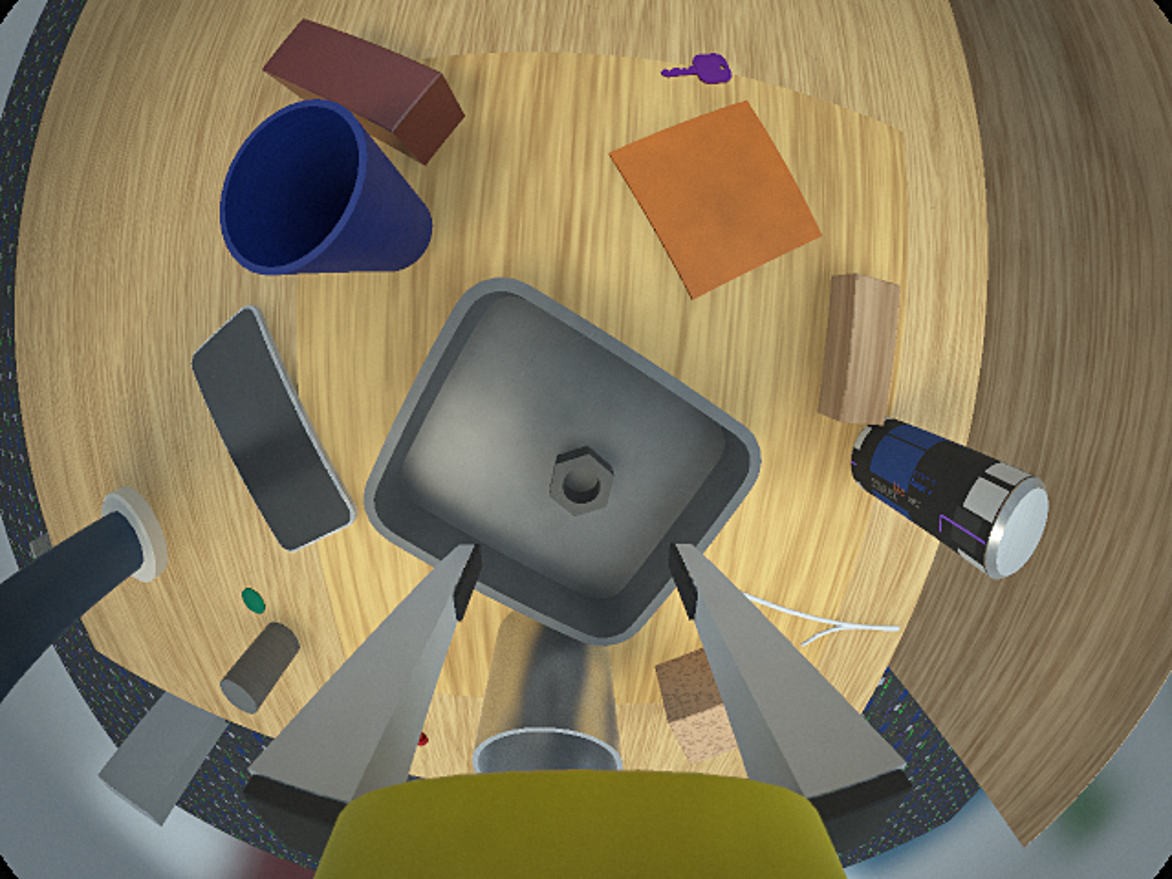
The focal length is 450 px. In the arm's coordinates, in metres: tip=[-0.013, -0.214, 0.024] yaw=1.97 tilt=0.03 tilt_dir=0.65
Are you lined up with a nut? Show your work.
Nut: at (588, 497)
Spot straight below the gripper: (573, 478)
Error right in the image ≈ 0.009 m
Error up in the image ≈ -0.008 m
Image right, in the arm's axes = (cos(yaw), sin(yaw)) = (cos(1.97), sin(1.97)) = (-0.389, 0.921)
Image up, in the arm's axes = (-sin(yaw), cos(yaw)) = (-0.921, -0.389)
Move = error right × image right + error up × image up = 0.009 × (-0.389, 0.921) + (-0.008) × (-0.921, -0.389) = (0.004, 0.011) m
Target = tip + move = (-0.013, -0.214) + (0.004, 0.011) = (-0.009, -0.203) m
Distance to move = √(0.004² + 0.011²) = 0.012 m
Lined up (within 0.02 m)? 0.012 < 0.02, so yes
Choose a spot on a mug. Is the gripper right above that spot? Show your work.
Mug: at (546, 698)
Spot straight below the gripper: (573, 478)
Error right in the image ≈ -0.015 m
Error up in the image ≈ -0.087 m
Image right, in the arm's axes = (cos(yaw), sin(yaw)) = (cos(1.97), sin(1.97)) = (-0.389, 0.921)
Image up, in the arm's axes = (-sin(yaw), cos(yaw)) = (-0.921, -0.389)
Move = error right × image right + error up × image up = -0.015 × (-0.389, 0.921) + (-0.087) × (-0.921, -0.389) = (0.086, 0.020) m
Target = tip + move = (-0.013, -0.214) + (0.086, 0.020) = (0.073, -0.194) m
Distance to move = √(0.086² + 0.020²) = 0.088 m
Lined up (within 0.02 m)? 0.088 ≥ 0.02, so no
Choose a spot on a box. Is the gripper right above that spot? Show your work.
Box: at (694, 707)
Spot straight below the gripper: (573, 478)
Error right in the image ≈ 0.076 m
Error up in the image ≈ -0.143 m
Image right, in the arm's axes = (cos(yaw), sin(yaw)) = (cos(1.97), sin(1.97)) = (-0.389, 0.921)
Image up, in the arm's axes = (-sin(yaw), cos(yaw)) = (-0.921, -0.389)
Move = error right × image right + error up × image up = 0.076 × (-0.389, 0.921) + (-0.143) × (-0.921, -0.389) = (0.102, 0.126) m
Target = tip + move = (-0.013, -0.214) + (0.102, 0.126) = (0.089, -0.088) m
Distance to move = √(0.102² + 0.126²) = 0.162 m
Lined up (within 0.02 m)? 0.162 ≥ 0.02, so no
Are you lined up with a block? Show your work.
Block: at (859, 348)
Spot straight below the gripper: (573, 478)
Error right in the image ≈ 0.161 m
Error up in the image ≈ 0.082 m
Image right, in the arm's axes = (cos(yaw), sin(yaw)) = (cos(1.97), sin(1.97)) = (-0.389, 0.921)
Image up, in the arm's axes = (-sin(yaw), cos(yaw)) = (-0.921, -0.389)
Move = error right × image right + error up × image up = 0.161 × (-0.389, 0.921) + 0.082 × (-0.921, -0.389) = (-0.138, 0.116) m
Target = tip + move = (-0.013, -0.214) + (-0.138, 0.116) = (-0.151, -0.098) m
Distance to move = √((-0.138)² + 0.116²) = 0.180 m
Lined up (within 0.02 m)? 0.180 ≥ 0.02, so no
